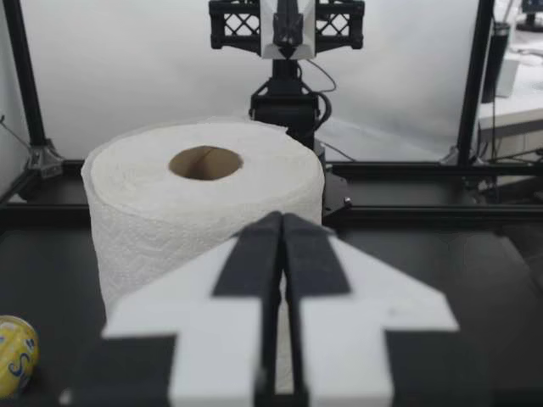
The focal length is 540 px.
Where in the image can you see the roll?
(204, 195)

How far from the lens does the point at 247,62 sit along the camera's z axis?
2.700 ft

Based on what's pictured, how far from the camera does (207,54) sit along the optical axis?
2.684 feet
